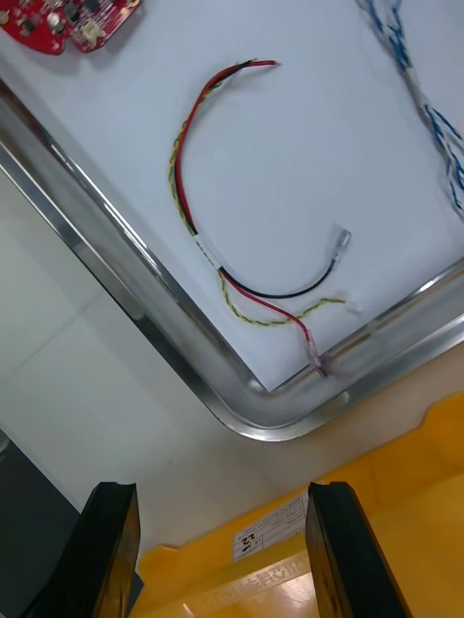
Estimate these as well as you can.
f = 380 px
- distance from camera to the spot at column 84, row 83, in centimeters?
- Approximately 21.1 centimeters.
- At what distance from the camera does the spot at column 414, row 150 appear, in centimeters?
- 19.1 centimeters, roughly.
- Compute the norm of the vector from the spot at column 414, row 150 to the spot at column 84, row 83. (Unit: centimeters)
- The distance is about 18.1 centimeters.
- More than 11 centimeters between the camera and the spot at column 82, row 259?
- Yes.
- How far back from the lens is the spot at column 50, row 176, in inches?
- 8.4 inches from the camera.
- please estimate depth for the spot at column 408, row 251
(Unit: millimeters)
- I'd say 204 millimeters.
